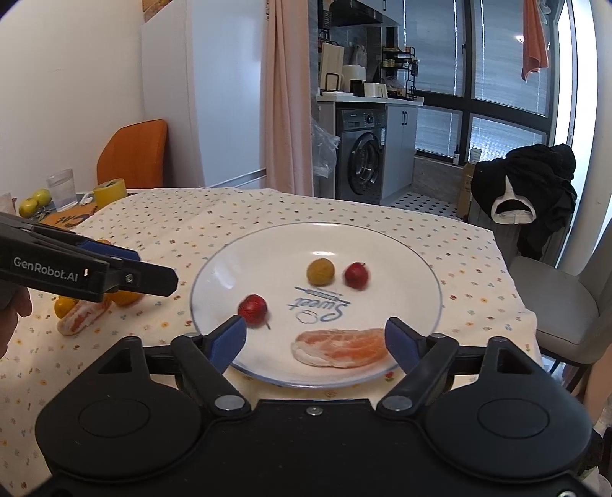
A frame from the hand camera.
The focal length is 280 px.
In camera coordinates, the plate at (421, 264) has a depth of 10 inches.
Of the spot at pixel (229, 125) and the spot at pixel (360, 317), the camera is closer to the spot at pixel (360, 317).
Out of the peeled citrus segment at (340, 348) and the spot at pixel (291, 61), closest to the camera is the peeled citrus segment at (340, 348).
The additional distance from the camera to the spot at pixel (411, 119), beyond the spot at pixel (201, 177), is 48 inches.
Of the spot at pixel (380, 144) and the spot at pixel (418, 190), the more remote from the camera is the spot at pixel (418, 190).
Going straight from the spot at pixel (380, 144) to the peeled citrus segment at (340, 348) covers 79 inches.
